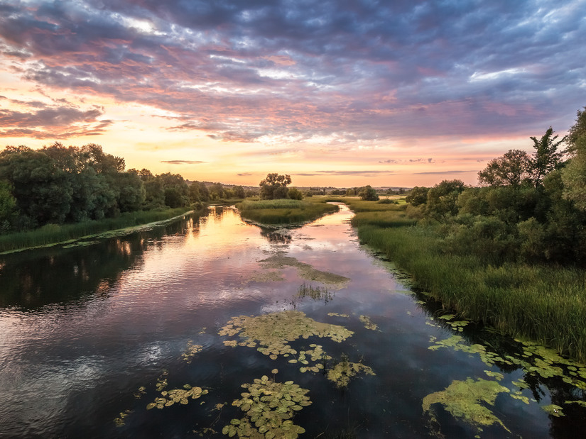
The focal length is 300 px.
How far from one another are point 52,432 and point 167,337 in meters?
4.35

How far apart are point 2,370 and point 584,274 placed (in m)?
21.1

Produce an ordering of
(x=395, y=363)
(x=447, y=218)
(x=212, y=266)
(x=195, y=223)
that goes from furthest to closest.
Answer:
(x=195, y=223) → (x=447, y=218) → (x=212, y=266) → (x=395, y=363)

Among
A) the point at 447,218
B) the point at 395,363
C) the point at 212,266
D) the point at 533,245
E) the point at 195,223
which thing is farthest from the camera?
the point at 195,223

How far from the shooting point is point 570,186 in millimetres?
12996

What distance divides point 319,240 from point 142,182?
38.7m

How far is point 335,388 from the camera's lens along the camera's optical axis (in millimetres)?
7919

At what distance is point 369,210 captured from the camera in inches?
2394

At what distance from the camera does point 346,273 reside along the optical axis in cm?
1938

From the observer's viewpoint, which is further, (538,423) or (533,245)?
(533,245)

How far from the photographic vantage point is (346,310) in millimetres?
13423

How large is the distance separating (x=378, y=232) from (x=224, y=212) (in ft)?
166

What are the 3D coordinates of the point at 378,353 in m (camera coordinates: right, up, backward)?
(2.70, -4.29, -9.76)

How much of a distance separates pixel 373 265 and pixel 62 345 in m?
17.7

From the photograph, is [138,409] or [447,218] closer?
[138,409]

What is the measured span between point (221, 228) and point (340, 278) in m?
28.1

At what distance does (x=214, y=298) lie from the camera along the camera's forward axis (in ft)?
47.6

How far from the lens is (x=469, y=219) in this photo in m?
19.5

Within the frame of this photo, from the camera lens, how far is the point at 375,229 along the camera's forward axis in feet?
108

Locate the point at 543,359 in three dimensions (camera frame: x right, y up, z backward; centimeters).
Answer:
(744, -419, -933)

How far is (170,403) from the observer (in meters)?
7.12

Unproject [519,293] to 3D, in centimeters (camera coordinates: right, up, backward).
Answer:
(833, -276, -1152)

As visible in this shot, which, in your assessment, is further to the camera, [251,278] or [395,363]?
[251,278]
